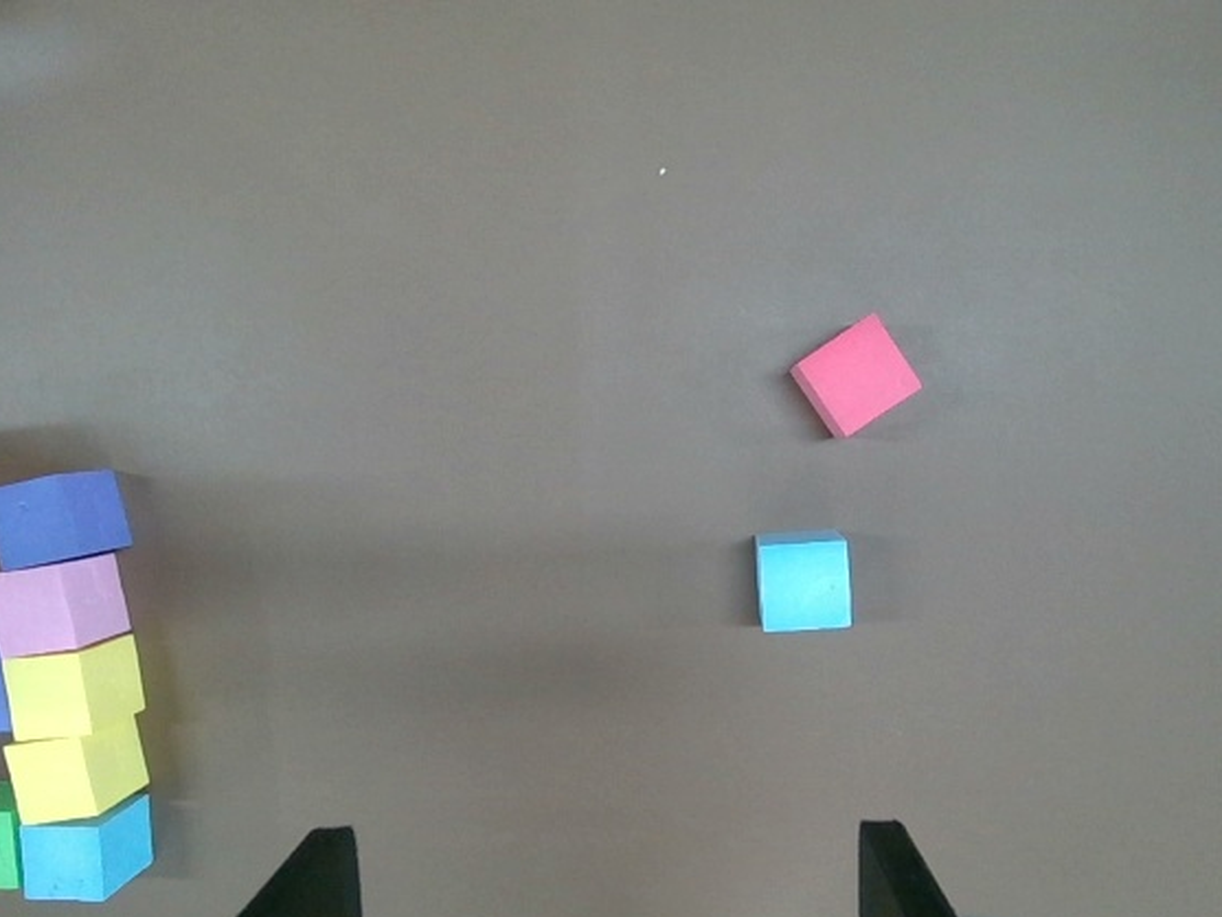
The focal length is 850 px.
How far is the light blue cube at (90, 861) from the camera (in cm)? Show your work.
Real span ≈ 6.3 cm
Endpoints: (79, 821), (101, 900)
Span in pixels = √((101 − 79)² + (900 − 821)²) = 82 px
Depth = focal length × real span / span in pixels = 850 × 6.3 / 82 = 65.3 cm
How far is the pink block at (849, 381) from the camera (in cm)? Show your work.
Real span ≈ 6.5 cm
Endpoints: (815, 405), (898, 349)
Span in pixels = √((898 − 815)² + (405 − 349)²) = 100 px
Depth = focal length × real span / span in pixels = 850 × 6.5 / 100 = 55.2 cm
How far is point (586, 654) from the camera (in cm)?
64.6
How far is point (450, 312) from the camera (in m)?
0.62
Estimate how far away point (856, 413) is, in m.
0.56
